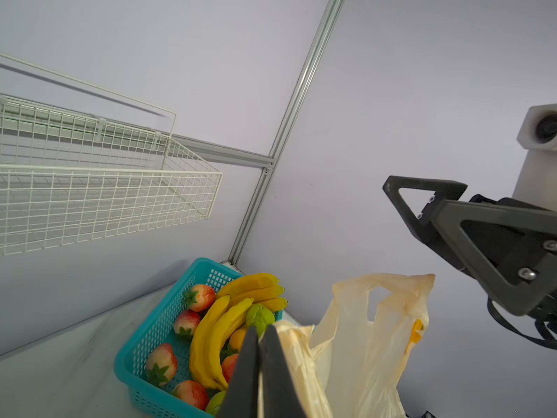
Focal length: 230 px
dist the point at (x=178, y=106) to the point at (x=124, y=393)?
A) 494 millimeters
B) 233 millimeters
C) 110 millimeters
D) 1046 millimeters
A
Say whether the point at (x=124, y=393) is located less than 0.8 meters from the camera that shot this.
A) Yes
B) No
A
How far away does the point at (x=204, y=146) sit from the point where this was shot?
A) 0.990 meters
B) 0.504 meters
B
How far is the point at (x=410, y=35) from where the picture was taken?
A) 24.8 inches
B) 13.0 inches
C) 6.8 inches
A
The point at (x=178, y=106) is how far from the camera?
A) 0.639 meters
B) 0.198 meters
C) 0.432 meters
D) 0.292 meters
C
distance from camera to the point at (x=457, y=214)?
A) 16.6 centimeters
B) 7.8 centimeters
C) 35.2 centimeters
A
